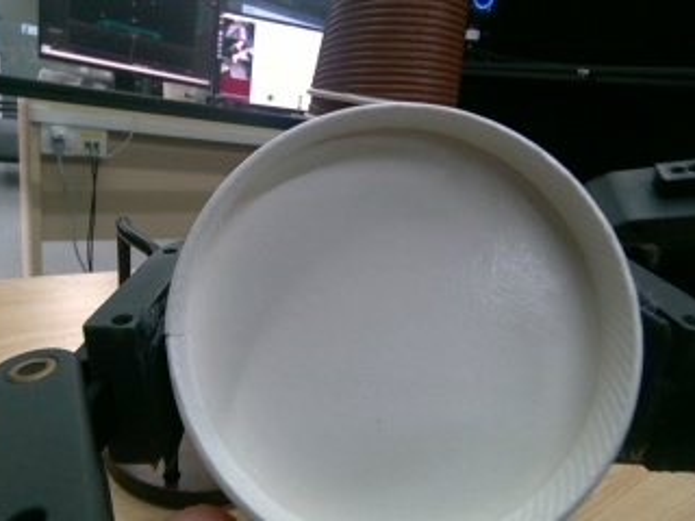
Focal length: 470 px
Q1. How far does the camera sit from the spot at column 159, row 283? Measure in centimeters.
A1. 8.3

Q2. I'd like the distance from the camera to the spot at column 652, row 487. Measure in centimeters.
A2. 30.8

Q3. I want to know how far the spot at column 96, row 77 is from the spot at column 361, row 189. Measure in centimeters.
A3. 189.5

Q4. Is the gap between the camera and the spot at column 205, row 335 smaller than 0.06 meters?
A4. No.

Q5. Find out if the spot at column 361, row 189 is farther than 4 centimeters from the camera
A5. Yes.

